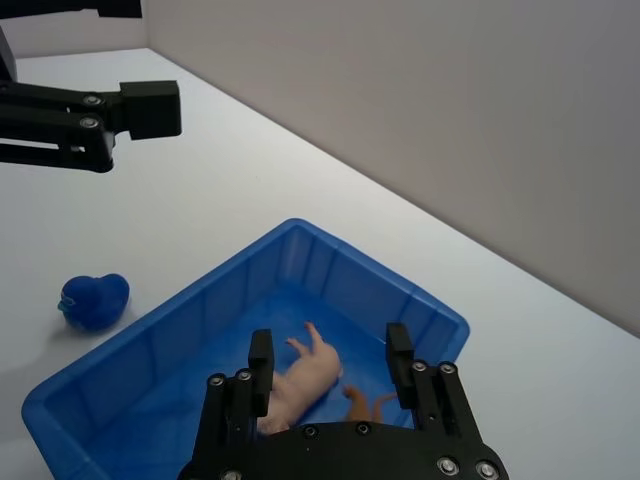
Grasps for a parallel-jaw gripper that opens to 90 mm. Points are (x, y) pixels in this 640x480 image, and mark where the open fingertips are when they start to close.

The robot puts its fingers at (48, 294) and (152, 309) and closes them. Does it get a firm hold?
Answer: Yes

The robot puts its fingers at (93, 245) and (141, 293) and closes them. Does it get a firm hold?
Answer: No

